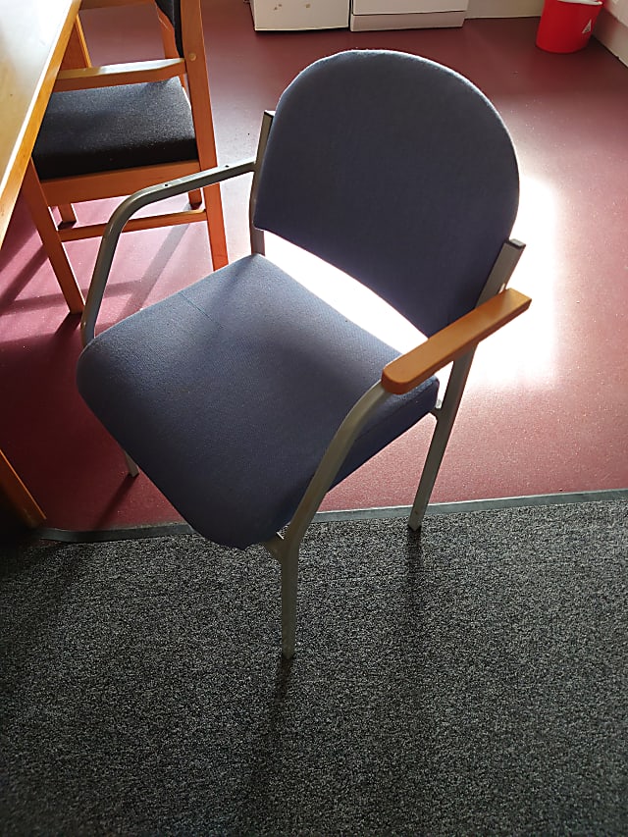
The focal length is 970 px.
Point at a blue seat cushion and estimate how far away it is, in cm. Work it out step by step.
Pixel: (239, 396)
Edges: (83, 396), (437, 391)
Size in pixels = sqrt((437 - 83)^2 + (396 - 391)^2) = 354 px
Physical size: about 50.8 cm
Depth = focal length * physical size / size in pixels = 970 * 50.8 / 354 = 139.2 cm
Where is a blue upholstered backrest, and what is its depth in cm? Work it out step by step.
Pixel: (392, 180)
Edges: (299, 76), (484, 282)
Size in pixels = sqrt((484 - 299)^2 + (282 - 76)^2) = 277 px
Physical size: about 37.9 cm
Depth = focal length * physical size / size in pixels = 970 * 37.9 / 277 = 132.7 cm
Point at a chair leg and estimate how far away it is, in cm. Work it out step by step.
Pixel: (440, 440)
Edges: (412, 528), (471, 351)
Size in pixels = sqrt((471 - 412)^2 + (528 - 351)^2) = 187 px
Physical size: about 28.9 cm
Depth = focal length * physical size / size in pixels = 970 * 28.9 / 187 = 149.9 cm
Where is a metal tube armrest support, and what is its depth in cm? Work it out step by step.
Pixel: (131, 210)
Edges: (80, 334), (251, 159)
Size in pixels = sqrt((251 - 80)^2 + (334 - 159)^2) = 245 px
Physical size: about 37.0 cm
Depth = focal length * physical size / size in pixels = 970 * 37.0 / 245 = 146.5 cm
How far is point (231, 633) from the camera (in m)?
1.600
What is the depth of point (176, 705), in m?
1.522
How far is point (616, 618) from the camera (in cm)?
161.5
